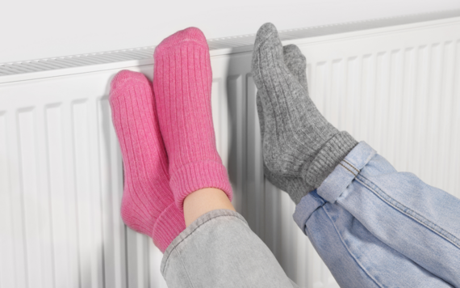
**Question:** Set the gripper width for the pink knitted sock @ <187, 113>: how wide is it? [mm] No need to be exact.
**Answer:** About 83mm.

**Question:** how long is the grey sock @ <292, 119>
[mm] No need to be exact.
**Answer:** About 262mm.

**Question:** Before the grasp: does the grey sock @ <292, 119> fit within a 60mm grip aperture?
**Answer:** No.

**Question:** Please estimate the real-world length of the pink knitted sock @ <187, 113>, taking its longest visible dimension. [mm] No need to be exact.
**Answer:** About 253mm.

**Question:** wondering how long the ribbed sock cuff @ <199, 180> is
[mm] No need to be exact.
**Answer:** About 87mm.

